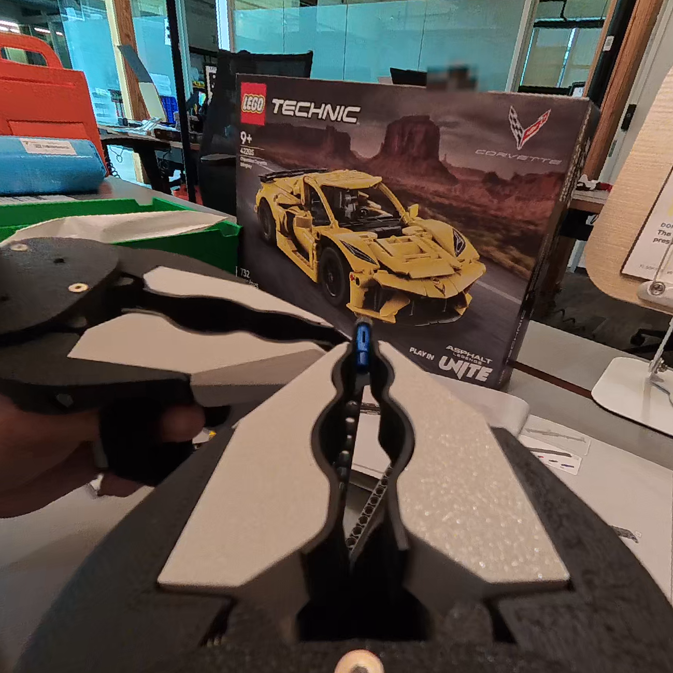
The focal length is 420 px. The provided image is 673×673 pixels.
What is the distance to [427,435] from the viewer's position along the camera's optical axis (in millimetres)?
89

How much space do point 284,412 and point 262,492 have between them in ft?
0.08

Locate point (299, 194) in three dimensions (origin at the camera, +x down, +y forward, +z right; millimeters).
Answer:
(-156, 513, -39)

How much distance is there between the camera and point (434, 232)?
0.42 m

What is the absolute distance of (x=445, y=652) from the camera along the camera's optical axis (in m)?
0.05

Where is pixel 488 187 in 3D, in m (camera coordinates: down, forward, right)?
(-0.127, 0.382, 0.138)

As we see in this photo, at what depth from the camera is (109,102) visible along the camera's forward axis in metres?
5.63

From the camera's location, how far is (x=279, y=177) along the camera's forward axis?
0.53 meters

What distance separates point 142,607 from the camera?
58 mm

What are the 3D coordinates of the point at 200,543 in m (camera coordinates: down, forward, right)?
(0.035, 0.067, -0.022)

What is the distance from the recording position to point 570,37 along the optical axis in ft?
12.26

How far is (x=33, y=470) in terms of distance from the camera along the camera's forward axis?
0.599 ft

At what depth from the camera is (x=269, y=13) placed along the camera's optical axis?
17.297ft
